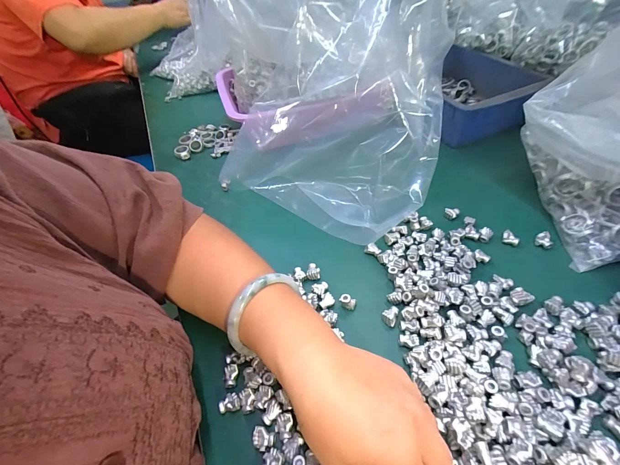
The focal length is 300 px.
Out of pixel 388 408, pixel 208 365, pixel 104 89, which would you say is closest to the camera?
pixel 388 408

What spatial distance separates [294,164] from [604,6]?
0.50m

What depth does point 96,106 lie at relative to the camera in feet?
2.94

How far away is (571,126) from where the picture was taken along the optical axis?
11.77 inches

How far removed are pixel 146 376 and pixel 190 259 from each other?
0.10 m

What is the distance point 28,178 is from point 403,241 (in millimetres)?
331

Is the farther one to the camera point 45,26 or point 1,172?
point 45,26

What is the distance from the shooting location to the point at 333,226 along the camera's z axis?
38.7cm

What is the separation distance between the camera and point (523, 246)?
1.130ft

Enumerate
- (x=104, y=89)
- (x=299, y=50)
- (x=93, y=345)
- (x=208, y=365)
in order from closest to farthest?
(x=93, y=345)
(x=208, y=365)
(x=299, y=50)
(x=104, y=89)

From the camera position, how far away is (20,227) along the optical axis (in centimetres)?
16.3

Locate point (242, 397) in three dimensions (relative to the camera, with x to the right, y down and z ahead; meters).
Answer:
(-0.056, 0.138, 0.251)

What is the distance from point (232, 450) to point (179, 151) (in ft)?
1.47

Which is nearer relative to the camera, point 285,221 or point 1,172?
point 1,172

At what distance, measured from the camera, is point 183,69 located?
2.401ft

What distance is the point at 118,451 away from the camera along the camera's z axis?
5.57 inches

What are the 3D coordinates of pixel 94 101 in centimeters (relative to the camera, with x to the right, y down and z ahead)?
(-63.6, -38.7, 89.1)

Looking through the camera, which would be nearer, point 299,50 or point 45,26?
point 299,50

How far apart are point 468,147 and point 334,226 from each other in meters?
0.28

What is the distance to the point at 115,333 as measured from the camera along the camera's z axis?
0.554ft

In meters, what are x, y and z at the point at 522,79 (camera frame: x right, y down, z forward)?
(0.350, -0.252, 0.495)

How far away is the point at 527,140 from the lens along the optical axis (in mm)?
417

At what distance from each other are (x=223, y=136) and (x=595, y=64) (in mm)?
533
